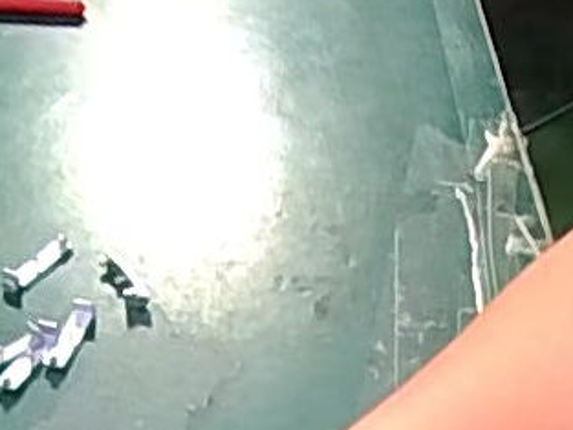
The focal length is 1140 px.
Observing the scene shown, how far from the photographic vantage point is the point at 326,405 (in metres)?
0.36

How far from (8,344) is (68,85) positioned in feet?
0.57

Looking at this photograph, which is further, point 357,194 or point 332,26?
point 332,26

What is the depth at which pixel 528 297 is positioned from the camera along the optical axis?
300mm

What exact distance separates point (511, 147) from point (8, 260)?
204 millimetres

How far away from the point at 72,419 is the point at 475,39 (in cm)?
27.7

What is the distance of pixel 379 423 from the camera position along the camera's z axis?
262mm

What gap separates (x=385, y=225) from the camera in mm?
431

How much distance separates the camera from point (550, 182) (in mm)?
1664

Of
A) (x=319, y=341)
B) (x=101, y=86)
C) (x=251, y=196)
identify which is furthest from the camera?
(x=101, y=86)

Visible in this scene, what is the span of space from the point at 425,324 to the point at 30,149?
19.4cm

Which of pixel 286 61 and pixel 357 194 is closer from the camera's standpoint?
pixel 357 194

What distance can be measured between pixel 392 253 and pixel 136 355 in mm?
99

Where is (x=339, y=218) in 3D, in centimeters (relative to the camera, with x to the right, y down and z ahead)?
(2.1, 0.1, 43.7)

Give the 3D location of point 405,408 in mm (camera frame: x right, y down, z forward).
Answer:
(28, 45, 266)

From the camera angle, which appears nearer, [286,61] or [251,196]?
[251,196]

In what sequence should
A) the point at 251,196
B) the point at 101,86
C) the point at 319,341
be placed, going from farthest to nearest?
the point at 101,86, the point at 251,196, the point at 319,341

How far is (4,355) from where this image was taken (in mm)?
384

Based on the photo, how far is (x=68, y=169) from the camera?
0.47 metres

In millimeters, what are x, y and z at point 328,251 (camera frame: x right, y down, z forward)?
(16, 13, 421)

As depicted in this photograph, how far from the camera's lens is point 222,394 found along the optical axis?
0.37m

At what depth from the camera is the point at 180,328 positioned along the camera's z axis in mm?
394

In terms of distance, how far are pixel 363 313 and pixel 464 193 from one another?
0.08 meters
